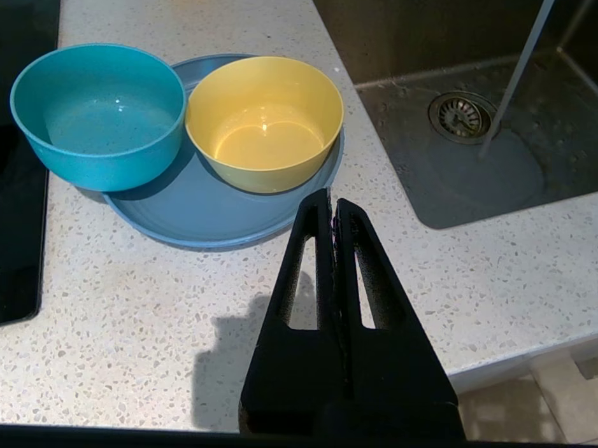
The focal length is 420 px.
- Seen through the front of a slide of this image, which side holds the drain strainer, right or left?
A) left B) right
- B
- Does the drain strainer appear somewhere other than right of the photo's centre?
A) no B) yes
- A
